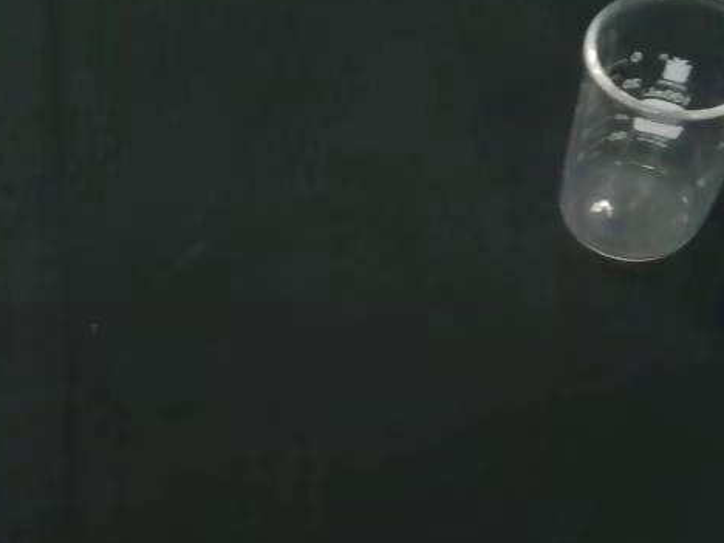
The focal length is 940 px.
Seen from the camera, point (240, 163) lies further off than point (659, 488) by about 7.5 cm.
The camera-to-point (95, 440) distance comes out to 30.2 cm.
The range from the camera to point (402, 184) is 35.6 cm.
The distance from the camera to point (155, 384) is 31.2 cm.
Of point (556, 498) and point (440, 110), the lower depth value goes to point (556, 498).
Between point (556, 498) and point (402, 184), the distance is 13.0 cm.
